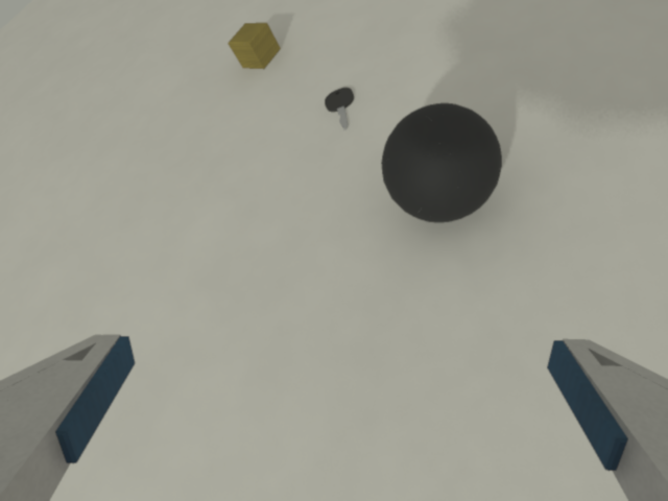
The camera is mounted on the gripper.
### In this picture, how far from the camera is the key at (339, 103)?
0.395 m

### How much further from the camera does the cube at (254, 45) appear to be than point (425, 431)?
0.233 m

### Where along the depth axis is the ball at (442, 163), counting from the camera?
0.242 m

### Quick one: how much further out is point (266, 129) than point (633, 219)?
0.170 m

